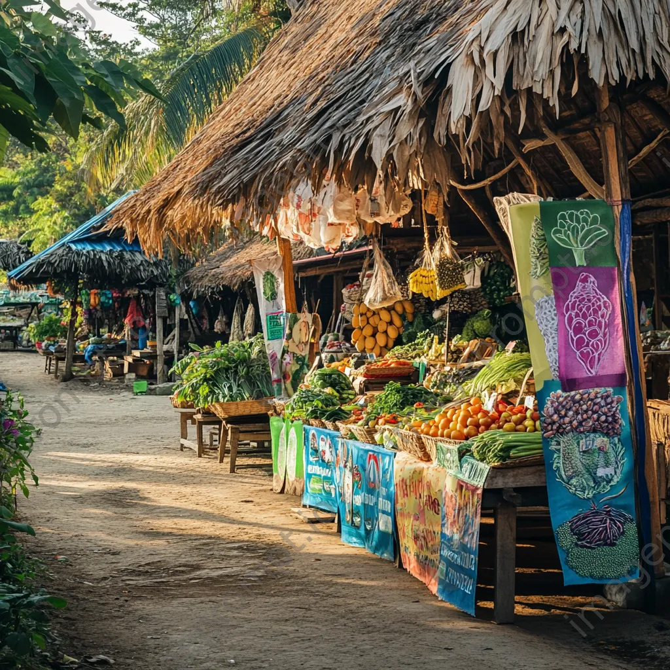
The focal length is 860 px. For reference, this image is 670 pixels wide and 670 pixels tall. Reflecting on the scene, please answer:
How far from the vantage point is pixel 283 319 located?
9000mm

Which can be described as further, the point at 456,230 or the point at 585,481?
the point at 456,230

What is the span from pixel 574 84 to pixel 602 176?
11.5 ft

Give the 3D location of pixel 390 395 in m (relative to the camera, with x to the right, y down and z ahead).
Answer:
(0.44, 0.48, 6.80)

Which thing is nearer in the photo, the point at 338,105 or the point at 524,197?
the point at 524,197

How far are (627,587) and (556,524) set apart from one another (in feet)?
1.94

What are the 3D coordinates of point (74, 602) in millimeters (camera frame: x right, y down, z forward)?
(-1467, 1511, 4844)

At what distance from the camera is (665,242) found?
8.36 m

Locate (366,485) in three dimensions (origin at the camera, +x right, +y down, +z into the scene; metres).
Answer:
(0.22, 1.08, 6.13)

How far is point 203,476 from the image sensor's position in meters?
9.09

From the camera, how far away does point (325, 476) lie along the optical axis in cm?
711

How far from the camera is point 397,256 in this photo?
423 inches

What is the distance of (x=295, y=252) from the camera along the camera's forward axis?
615 inches

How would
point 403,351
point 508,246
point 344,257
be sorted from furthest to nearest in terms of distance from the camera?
1. point 344,257
2. point 403,351
3. point 508,246

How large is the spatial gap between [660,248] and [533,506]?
4.15m

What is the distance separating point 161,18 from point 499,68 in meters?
34.8

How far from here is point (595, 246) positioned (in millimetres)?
4566

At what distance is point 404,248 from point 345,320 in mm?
4052

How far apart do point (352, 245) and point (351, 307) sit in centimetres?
169

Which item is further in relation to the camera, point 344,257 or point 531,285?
point 344,257

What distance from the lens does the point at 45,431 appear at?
12.8 m

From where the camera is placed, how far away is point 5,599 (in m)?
2.84

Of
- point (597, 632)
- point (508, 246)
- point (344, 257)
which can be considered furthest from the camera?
point (344, 257)
